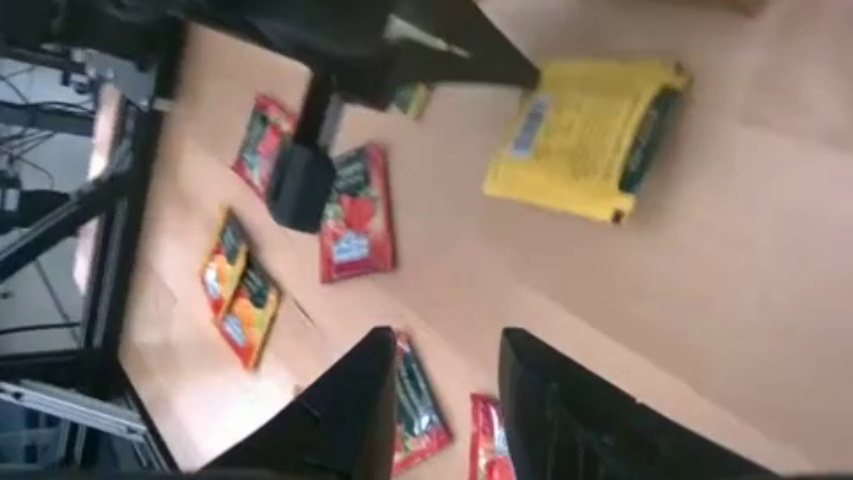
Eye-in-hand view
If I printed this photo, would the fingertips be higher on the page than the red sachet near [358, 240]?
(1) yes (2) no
2
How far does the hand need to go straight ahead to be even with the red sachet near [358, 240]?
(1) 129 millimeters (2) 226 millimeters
2
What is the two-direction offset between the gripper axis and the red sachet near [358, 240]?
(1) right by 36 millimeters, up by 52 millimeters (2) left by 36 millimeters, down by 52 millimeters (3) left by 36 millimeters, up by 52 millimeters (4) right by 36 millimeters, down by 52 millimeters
2
